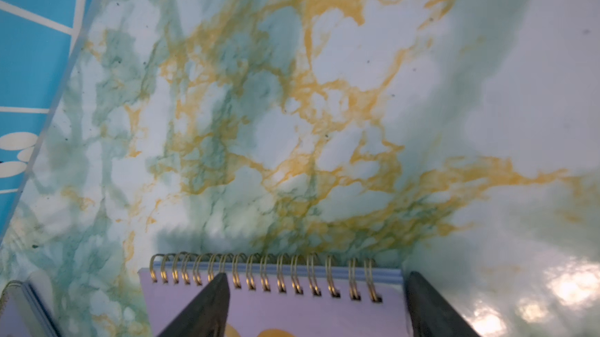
Relative to my fingertips, how far to the side is the spiral binding at (264, 273), in mm? Count right as positive. -23
how far forward along the gripper's pointing direction is the spiral binding at (264, 273) relative to the finger tips
(in mm) 11
